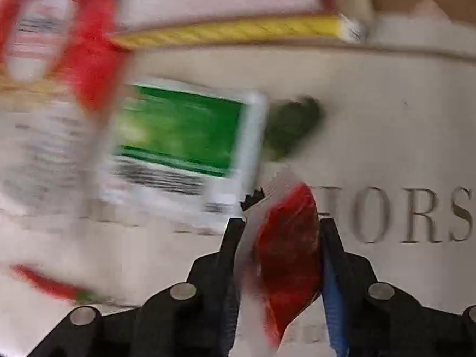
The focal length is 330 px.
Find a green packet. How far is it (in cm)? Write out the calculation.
Pixel: (181, 157)
Edges: (168, 218), (195, 86)
Size in the image = sqrt((195 - 168)^2 + (218 - 86)^2) = 135 px
Real size: about 7.4 cm
Depth = focal length * real size / size in the image = 330 * 7.4 / 135 = 18.1 cm
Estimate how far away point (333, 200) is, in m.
0.166
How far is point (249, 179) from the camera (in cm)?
17.0
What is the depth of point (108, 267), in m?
0.166
